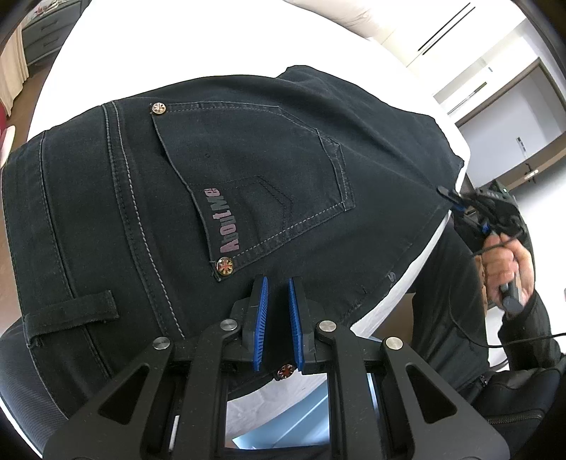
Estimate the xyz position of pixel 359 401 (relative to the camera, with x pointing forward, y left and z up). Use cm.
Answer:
(4.2, -2.2, -4.6)

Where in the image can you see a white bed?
[212, 46]

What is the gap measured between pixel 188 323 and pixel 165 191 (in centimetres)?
7.5

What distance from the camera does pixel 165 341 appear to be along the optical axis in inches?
2.63

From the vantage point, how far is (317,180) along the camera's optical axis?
6.62 inches

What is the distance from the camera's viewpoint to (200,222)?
0.119 metres

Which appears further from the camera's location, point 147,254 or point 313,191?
point 313,191

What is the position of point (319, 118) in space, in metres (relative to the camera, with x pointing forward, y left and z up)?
(0.199, -0.043, 0.111)

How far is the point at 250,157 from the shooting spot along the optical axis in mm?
149

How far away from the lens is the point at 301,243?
0.146 meters

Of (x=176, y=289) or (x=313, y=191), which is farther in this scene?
(x=313, y=191)

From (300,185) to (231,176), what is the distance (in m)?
0.052

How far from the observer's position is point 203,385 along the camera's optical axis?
49 millimetres

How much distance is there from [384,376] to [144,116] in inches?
7.72

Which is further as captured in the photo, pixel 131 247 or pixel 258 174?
pixel 258 174

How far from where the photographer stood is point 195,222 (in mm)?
118

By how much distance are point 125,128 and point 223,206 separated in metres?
0.089

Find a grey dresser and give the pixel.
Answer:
[46,31]

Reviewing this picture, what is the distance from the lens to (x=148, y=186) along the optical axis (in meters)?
0.111
